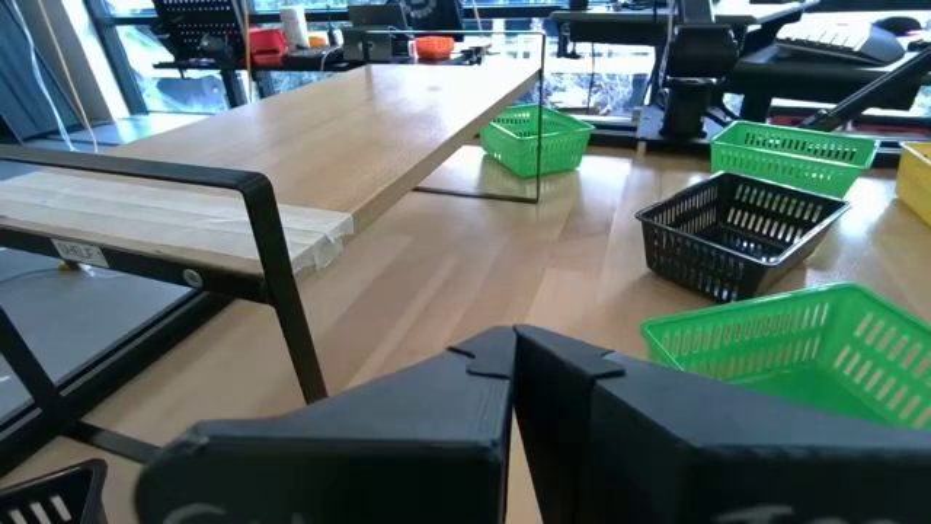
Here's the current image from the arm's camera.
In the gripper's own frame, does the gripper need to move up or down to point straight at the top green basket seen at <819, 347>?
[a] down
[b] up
[a]

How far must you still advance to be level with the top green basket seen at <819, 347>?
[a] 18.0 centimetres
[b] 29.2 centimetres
[a]

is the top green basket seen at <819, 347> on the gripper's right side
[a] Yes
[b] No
[a]

